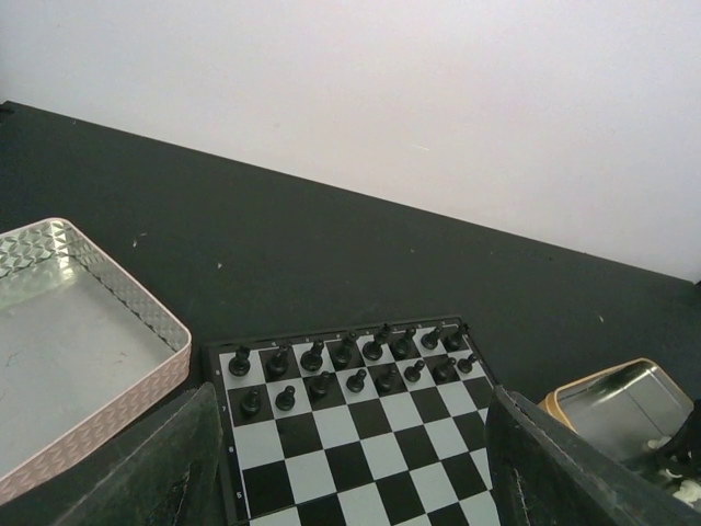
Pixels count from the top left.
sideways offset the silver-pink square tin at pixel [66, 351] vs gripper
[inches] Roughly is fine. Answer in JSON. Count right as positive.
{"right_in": -9}
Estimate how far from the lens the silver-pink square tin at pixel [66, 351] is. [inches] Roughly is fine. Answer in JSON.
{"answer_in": 13}
